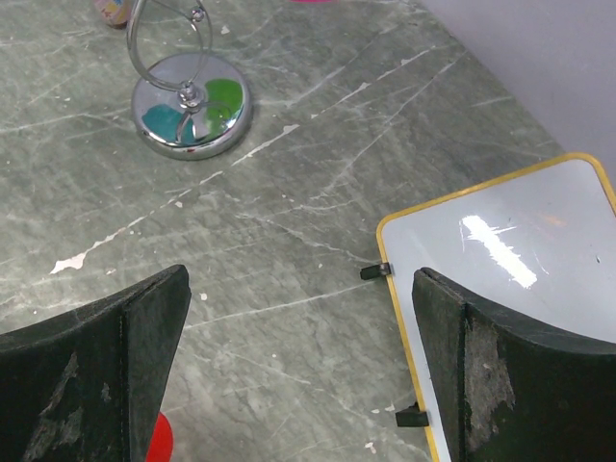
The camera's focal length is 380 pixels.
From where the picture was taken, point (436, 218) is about 15.1in away.
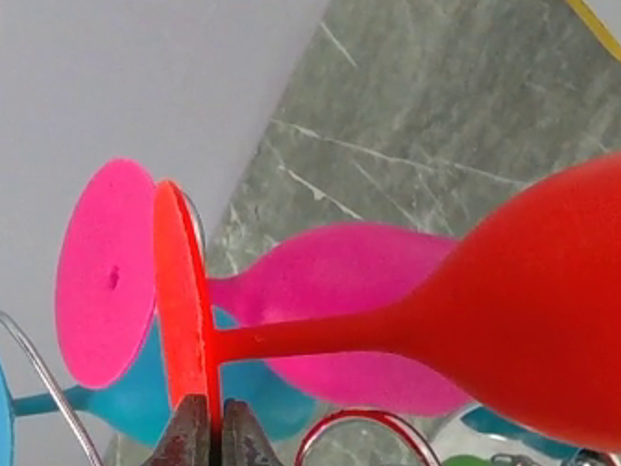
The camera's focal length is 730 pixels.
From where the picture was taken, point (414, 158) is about 22.5in away.
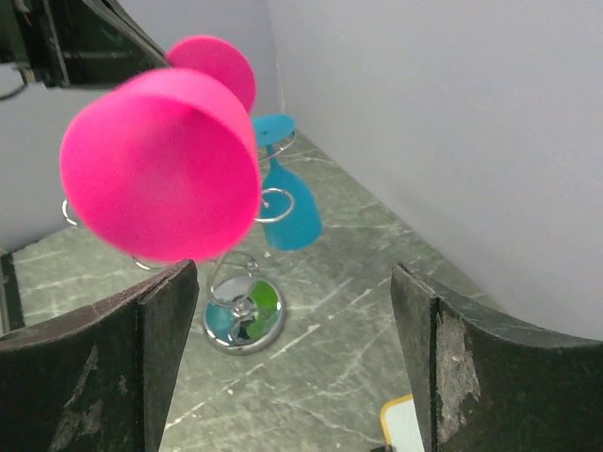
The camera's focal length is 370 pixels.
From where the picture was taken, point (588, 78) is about 14.4in away.
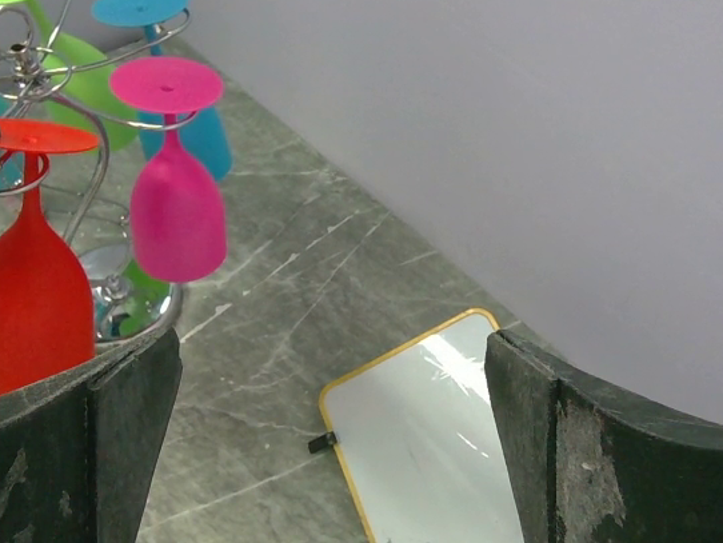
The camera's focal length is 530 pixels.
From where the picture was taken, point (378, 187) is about 30.3in away.
